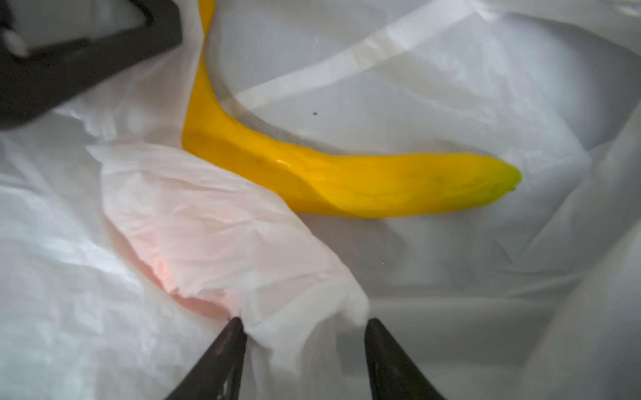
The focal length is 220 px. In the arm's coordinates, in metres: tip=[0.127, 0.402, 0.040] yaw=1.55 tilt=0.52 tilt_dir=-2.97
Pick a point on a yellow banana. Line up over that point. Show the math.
Yellow banana: at (346, 180)
Spot straight below the gripper: (311, 299)
Gap right in the picture ≈ 0.020 m
Gap up in the picture ≈ 0.060 m
Picture right, in the arm's axes = (cos(yaw), sin(yaw)) = (cos(1.55), sin(1.55)) = (0.021, 1.000)
Picture up, in the arm's axes = (-sin(yaw), cos(yaw)) = (-1.000, 0.021)
Move = gap right × picture right + gap up × picture up = 0.020 × (0.021, 1.000) + 0.060 × (-1.000, 0.021) = (-0.060, 0.021) m
New position = tip + move = (0.127, 0.402) + (-0.060, 0.021) = (0.067, 0.423) m
Distance to move = √((-0.060)² + 0.021²) = 0.064 m
Lined up already (within 0.02 m)? 0.064 ≥ 0.02, so no
